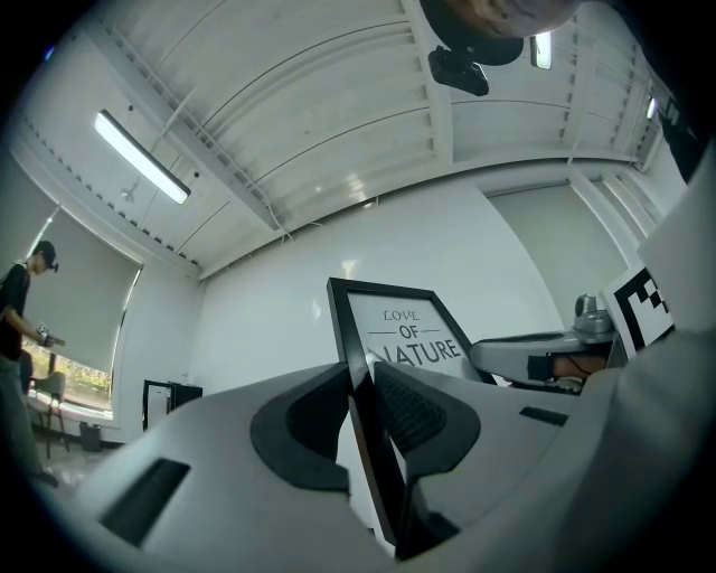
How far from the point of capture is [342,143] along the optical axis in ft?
4.996

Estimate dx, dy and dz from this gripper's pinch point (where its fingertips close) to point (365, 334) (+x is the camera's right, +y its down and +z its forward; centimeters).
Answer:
(-0.3, -1.5, 1.7)

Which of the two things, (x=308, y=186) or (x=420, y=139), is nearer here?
(x=420, y=139)

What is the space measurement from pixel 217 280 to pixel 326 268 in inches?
75.59

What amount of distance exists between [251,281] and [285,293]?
0.623 meters

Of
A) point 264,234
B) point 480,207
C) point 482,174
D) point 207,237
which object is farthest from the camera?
point 207,237

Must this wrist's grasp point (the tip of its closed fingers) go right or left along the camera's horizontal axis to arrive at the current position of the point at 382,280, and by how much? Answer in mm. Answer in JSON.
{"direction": "right", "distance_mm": 166}

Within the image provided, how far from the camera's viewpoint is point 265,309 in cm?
153.8

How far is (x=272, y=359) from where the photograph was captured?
132.2cm

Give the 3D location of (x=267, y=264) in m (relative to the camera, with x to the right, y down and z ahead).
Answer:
(-1.000, -0.218, 1.732)

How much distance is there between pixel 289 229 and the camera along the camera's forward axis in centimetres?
178.0

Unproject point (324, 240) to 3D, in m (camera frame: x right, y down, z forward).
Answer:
(-0.314, -0.418, 1.544)

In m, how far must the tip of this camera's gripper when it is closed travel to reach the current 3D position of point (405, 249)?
1.230

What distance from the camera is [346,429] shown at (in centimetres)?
83.4

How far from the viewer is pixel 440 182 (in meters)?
1.322

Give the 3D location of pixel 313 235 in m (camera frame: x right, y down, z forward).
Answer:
(-0.444, -0.487, 1.617)

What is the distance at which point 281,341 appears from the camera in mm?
1347

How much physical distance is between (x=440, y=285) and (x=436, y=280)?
1.78 inches

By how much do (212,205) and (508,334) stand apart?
11.788ft

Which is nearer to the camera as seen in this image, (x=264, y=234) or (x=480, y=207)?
(x=480, y=207)

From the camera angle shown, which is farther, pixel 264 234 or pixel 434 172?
pixel 264 234

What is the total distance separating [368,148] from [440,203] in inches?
41.40

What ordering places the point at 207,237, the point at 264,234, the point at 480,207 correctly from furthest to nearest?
1. the point at 207,237
2. the point at 264,234
3. the point at 480,207

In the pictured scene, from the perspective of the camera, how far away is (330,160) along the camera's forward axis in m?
1.699

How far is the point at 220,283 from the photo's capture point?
6.613ft

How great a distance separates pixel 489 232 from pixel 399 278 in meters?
0.783

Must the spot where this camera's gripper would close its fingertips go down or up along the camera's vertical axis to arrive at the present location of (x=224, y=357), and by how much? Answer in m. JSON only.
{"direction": "down", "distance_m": 0.788}
